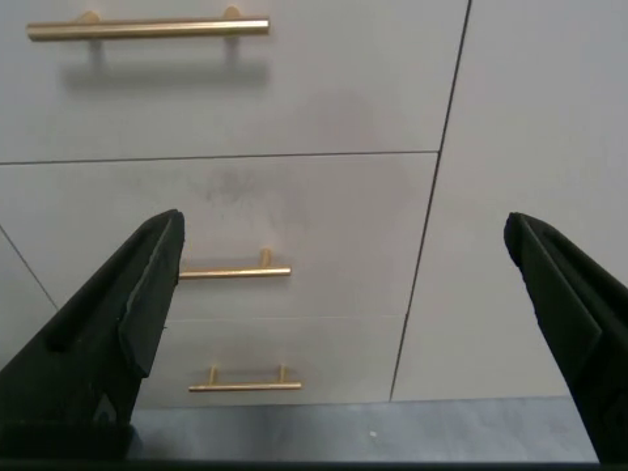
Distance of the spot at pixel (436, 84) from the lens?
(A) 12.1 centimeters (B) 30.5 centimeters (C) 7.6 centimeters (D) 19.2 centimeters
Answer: (B) 30.5 centimeters
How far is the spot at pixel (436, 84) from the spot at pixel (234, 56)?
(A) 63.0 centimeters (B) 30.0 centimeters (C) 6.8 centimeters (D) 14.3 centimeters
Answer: (D) 14.3 centimeters
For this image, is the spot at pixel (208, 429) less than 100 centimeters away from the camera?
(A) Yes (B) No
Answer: (A) Yes
